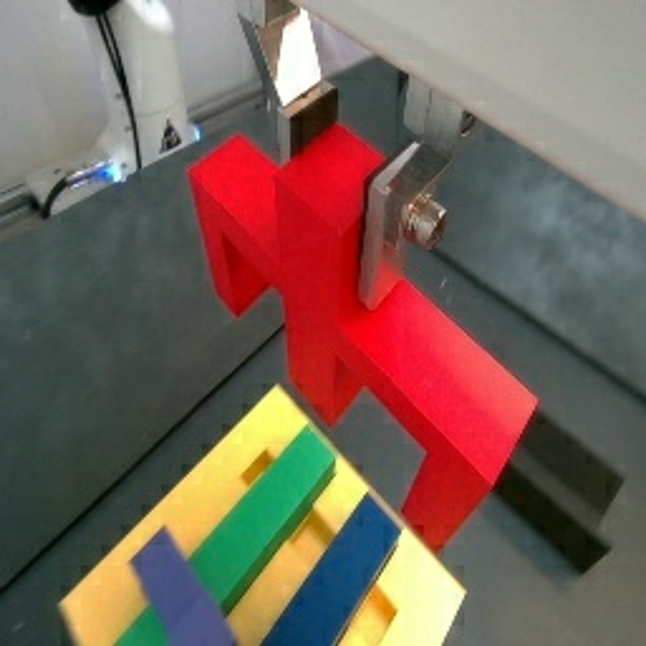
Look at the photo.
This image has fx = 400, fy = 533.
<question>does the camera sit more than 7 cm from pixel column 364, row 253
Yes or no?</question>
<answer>Yes</answer>
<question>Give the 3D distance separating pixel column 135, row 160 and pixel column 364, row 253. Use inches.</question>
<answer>21.5 in</answer>
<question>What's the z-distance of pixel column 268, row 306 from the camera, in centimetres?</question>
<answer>52.7 cm</answer>
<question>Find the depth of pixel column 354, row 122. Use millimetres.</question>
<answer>625 mm</answer>
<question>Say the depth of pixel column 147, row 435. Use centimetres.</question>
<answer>43.0 cm</answer>
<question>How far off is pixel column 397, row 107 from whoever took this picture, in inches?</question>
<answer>27.1 in</answer>
